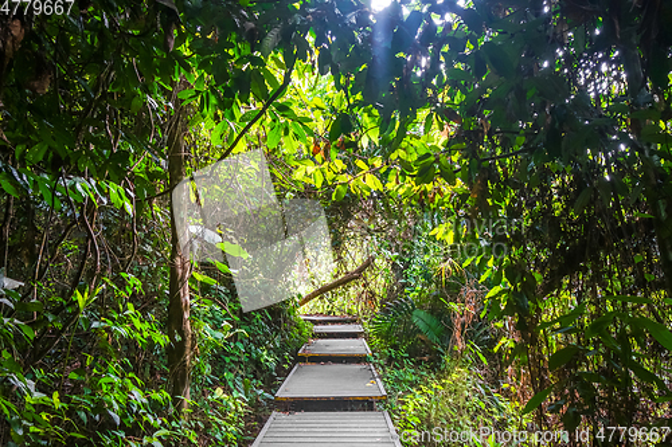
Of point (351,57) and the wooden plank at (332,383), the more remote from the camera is the wooden plank at (332,383).
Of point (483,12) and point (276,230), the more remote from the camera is point (276,230).
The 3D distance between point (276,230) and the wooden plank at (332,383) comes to seven feet.
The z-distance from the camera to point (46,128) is five feet.
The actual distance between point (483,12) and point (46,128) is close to five feet.
